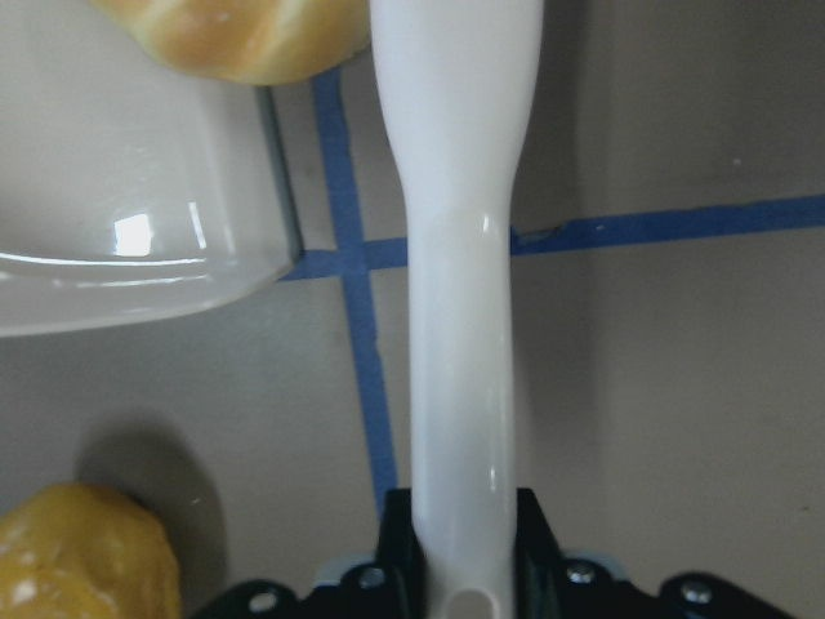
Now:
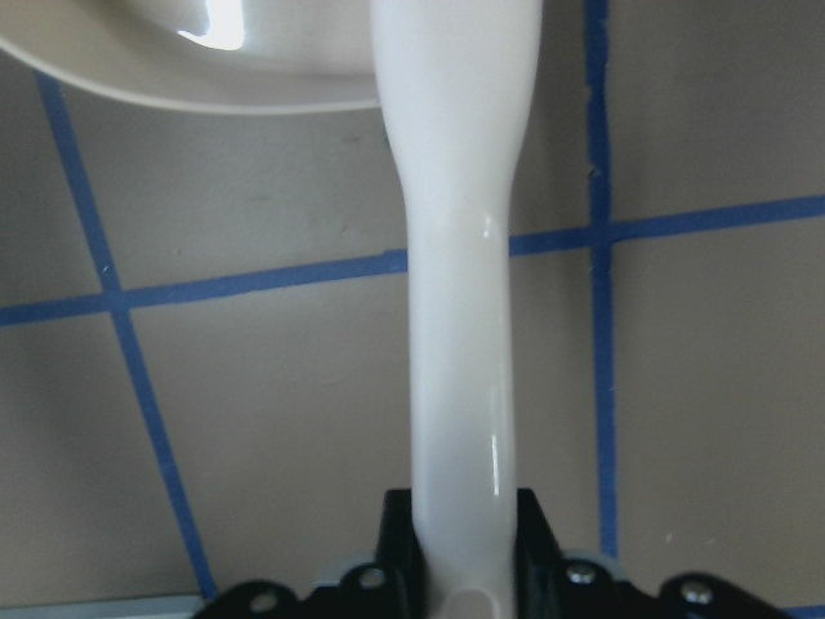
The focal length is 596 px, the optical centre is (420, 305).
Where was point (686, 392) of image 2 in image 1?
out of view
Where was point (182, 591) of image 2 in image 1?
out of view
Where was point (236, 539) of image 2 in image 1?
out of view
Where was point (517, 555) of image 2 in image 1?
on the gripper
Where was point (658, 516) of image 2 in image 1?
out of view
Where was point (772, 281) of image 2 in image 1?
out of view
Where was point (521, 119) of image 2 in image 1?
moved
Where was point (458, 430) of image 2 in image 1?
moved
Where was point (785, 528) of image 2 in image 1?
out of view
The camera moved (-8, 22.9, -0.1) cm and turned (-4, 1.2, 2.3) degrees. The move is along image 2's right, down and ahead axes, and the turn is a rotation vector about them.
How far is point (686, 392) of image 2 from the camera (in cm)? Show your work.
Same point in image 1: out of view, so can't triangulate
Depth ≈ 30.9 cm
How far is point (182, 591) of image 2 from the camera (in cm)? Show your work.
Same point in image 1: out of view, so can't triangulate
Depth ≈ 36.9 cm
